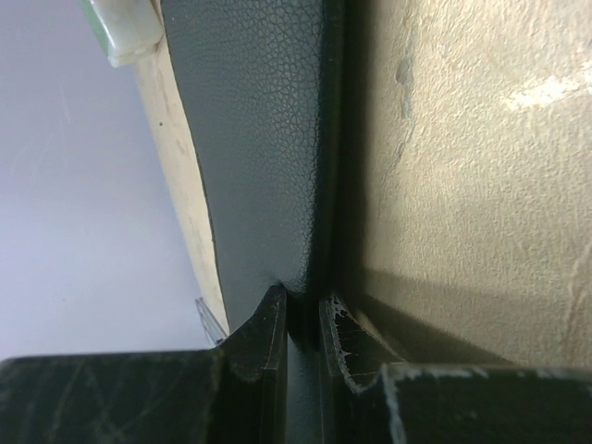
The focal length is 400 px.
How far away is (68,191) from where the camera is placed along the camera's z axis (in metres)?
0.68

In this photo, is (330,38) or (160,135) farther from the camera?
(160,135)

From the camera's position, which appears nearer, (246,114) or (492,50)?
(492,50)

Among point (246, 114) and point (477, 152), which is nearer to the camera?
point (477, 152)

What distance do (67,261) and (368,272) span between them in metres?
0.69

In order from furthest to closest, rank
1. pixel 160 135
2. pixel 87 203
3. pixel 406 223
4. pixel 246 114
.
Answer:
pixel 87 203 → pixel 160 135 → pixel 246 114 → pixel 406 223

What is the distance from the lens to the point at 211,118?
169 millimetres

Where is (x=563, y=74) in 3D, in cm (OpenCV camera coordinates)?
(4.1, -2.3, 5.9)

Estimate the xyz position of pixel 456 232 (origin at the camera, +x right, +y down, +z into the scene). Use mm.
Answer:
(37, 2, 91)

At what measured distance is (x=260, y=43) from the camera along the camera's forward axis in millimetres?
119

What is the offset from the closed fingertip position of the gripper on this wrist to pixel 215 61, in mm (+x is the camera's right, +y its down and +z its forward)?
(-34, -88, 2)

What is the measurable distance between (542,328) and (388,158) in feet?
0.18

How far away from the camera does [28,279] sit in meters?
0.67

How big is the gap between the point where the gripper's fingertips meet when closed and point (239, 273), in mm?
51

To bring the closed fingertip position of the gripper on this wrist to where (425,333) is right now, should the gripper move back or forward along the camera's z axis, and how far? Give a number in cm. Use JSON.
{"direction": "back", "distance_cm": 3.4}

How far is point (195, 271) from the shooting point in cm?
70.2

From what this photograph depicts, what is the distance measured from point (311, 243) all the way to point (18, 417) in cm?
10.1

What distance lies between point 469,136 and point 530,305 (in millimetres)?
36

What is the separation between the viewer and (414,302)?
4.50 inches

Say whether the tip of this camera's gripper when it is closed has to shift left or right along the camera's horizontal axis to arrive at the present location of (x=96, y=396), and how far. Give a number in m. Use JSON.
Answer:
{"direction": "left", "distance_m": 0.019}

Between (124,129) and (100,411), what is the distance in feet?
2.47

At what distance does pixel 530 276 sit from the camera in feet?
0.25

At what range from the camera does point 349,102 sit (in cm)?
11.5

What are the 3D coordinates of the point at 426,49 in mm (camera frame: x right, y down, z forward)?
(27, -36, 83)

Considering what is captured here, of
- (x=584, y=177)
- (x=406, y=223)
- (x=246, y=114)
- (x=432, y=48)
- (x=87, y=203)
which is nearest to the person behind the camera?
(x=584, y=177)

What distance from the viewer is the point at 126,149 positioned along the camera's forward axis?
70.8cm

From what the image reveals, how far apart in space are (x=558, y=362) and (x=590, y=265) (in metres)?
0.02
